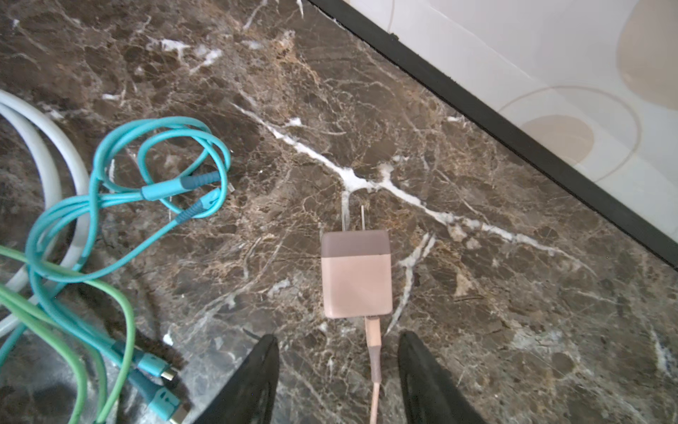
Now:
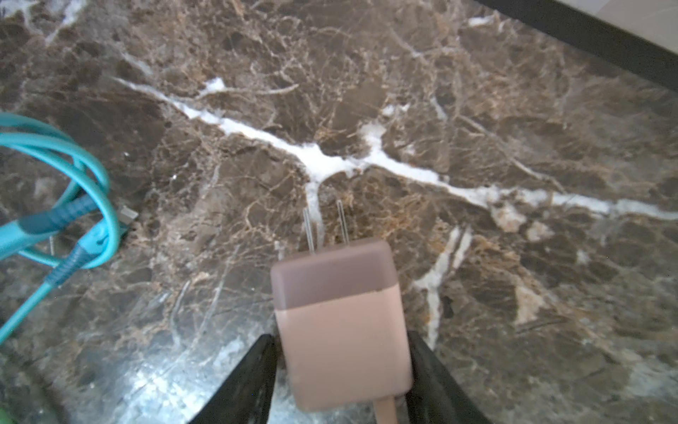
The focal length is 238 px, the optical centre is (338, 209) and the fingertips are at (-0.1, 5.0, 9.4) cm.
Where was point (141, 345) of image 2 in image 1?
[221, 274]
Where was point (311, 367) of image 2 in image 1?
[339, 291]
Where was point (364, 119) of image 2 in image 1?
[382, 160]
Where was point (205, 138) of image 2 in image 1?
[284, 152]
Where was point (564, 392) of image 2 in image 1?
[478, 340]
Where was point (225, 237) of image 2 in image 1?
[288, 214]
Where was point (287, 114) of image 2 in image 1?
[337, 148]
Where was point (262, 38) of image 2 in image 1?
[328, 100]
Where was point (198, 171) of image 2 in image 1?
[277, 171]
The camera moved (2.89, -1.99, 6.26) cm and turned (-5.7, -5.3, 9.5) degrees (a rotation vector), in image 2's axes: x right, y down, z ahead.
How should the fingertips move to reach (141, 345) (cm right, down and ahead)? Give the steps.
Match in image 1: (221, 274)
Lens distortion: small
Corrected for the turn = (221, 274) rotated by (5.7, 5.3, -9.5) degrees = (259, 263)
Shift in x = 259 − 141 = 118 px
Pixels from centre = 259 − 338 = -79 px
Depth = (focal length × move right − pixels from centre × move ahead) ÷ shift = (238 × 2.89 − (-79) × 6.26) ÷ 118 = (687.82 − (-494.54)) ÷ 118 = 1182.36 ÷ 118 = 10.0 cm
Right of the camera ≈ -8.4 cm
Down from the camera ≈ 5.3 cm
From the fingertips = (right, down, depth) − fingertips = (-8.4, 5.3, 10.0) − (-0.1, 5.0, 9.4) = (-8.3, 0.3, 0.6) cm
Between the fingers? no
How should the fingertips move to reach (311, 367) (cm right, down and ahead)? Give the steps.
Match in image 1: (339, 291)
Lens distortion: small
Corrected for the turn = (339, 291) rotated by (5.7, 5.3, -9.5) degrees = (372, 263)
Shift in y = 263 − 367 = -104 px
Pixels from centre = 263 − 209 = 54 px
Depth = (focal length × move down − pixels from centre × move ahead) ÷ shift = (238 × (-1.99) − 54 × 6.26) ÷ (-104) = (-473.62 − 338.04) ÷ (-104) = -811.66 ÷ (-104) = 7.8 cm
Right of the camera ≈ -0.9 cm
Down from the camera ≈ 4.9 cm
From the fingertips = (right, down, depth) − fingertips = (-0.9, 4.9, 7.8) − (-0.1, 5.0, 9.4) = (-0.8, -0.1, -1.6) cm
Between the fingers? yes
